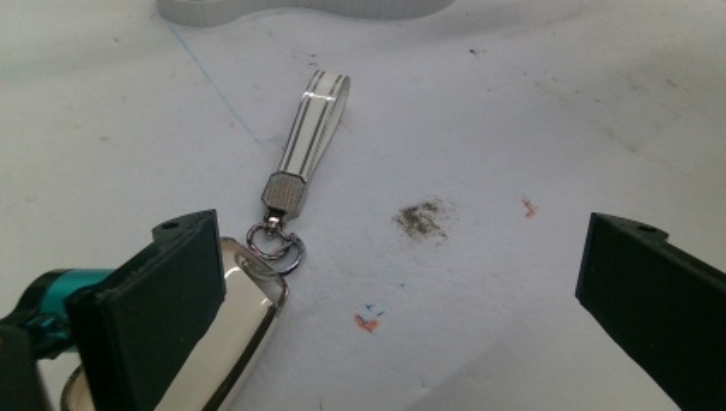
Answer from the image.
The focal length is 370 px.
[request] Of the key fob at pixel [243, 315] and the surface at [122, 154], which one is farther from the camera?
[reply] The surface at [122, 154].
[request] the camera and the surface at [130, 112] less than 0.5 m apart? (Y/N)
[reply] Y.
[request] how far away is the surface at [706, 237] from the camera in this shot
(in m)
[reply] 0.184 m.
